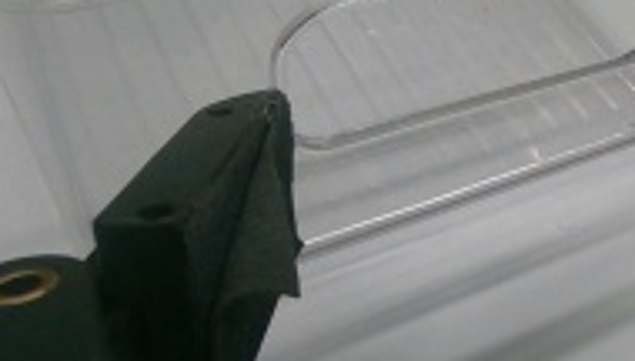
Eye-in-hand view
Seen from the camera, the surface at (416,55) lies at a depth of 20.1 centimeters.
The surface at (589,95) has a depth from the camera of 19.5 centimeters.
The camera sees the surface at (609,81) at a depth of 19.7 centimeters.
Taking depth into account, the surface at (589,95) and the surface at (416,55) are 5.0 centimeters apart.
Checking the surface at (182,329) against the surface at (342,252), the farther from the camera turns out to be the surface at (342,252).
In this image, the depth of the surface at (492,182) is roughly 17.5 centimeters.
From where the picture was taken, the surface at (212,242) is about 8.1 centimeters away.
